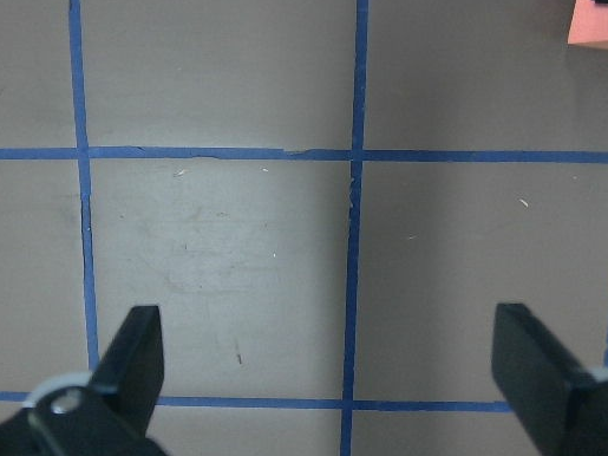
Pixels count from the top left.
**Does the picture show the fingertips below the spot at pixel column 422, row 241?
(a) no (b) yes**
(b)

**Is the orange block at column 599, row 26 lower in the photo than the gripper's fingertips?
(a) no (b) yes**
(a)

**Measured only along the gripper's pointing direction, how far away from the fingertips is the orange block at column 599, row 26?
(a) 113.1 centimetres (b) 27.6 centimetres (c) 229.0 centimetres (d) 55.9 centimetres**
(b)

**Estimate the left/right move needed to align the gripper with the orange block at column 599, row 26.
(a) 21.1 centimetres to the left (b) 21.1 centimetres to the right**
(b)

